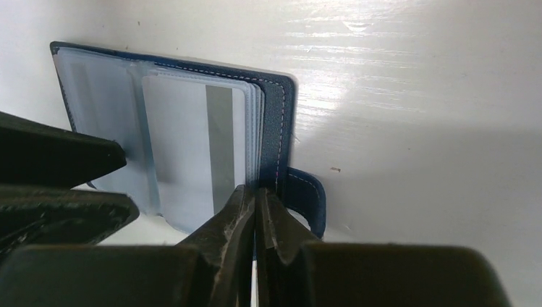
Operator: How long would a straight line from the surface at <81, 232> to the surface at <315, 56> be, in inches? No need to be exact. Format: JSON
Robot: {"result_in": 5}
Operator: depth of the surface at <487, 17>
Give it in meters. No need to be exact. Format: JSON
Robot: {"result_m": 0.09}
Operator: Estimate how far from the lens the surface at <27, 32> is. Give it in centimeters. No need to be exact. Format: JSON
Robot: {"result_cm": 20}
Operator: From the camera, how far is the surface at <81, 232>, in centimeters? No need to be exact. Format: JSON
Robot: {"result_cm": 14}
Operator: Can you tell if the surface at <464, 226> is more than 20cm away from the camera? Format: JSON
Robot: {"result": false}
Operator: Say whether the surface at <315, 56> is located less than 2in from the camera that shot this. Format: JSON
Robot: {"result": false}
